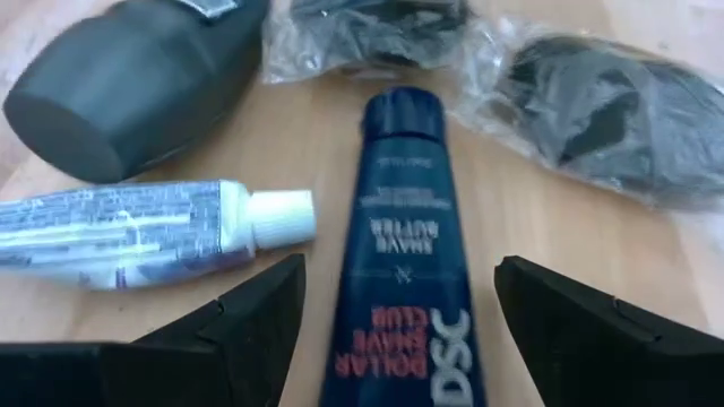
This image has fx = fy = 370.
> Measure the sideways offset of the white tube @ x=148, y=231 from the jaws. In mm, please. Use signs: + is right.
-69
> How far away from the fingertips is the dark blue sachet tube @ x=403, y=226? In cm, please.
1.4
